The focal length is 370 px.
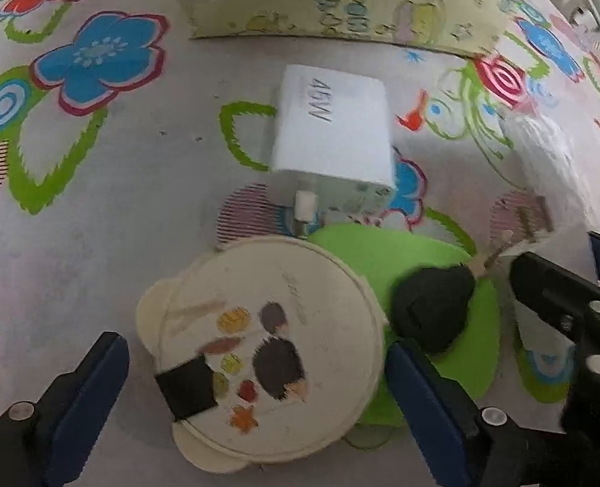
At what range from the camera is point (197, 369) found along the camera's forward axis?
10.8 cm

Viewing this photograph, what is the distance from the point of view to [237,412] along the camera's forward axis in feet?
0.338

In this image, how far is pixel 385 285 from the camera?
130 mm

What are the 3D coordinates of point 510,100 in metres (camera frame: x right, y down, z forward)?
(0.141, -0.091, 0.198)

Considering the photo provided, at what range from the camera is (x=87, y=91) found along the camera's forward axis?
0.508 ft

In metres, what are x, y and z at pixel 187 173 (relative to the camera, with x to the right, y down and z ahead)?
(-0.046, -0.029, 0.146)

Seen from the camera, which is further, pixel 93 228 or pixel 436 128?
pixel 436 128

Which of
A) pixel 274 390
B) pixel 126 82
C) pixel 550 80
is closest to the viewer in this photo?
pixel 274 390

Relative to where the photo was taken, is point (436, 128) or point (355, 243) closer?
point (355, 243)

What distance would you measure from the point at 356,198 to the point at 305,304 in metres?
0.047

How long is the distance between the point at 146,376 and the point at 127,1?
0.233 meters

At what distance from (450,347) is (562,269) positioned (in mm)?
50

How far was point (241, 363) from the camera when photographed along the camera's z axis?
0.108 m

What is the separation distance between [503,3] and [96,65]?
239 millimetres

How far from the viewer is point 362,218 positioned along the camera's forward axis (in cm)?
15.1

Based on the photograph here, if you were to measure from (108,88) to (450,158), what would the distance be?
0.178 m

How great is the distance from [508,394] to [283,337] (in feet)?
0.346

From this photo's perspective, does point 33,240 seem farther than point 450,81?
No

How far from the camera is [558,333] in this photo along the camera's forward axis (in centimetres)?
11.7

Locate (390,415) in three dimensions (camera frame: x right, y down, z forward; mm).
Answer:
(33, 60, 117)

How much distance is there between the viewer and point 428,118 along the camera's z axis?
17.7 cm

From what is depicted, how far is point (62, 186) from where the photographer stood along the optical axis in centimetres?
13.5

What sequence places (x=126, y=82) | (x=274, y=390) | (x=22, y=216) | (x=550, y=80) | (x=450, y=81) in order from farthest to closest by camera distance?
(x=550, y=80)
(x=450, y=81)
(x=126, y=82)
(x=22, y=216)
(x=274, y=390)
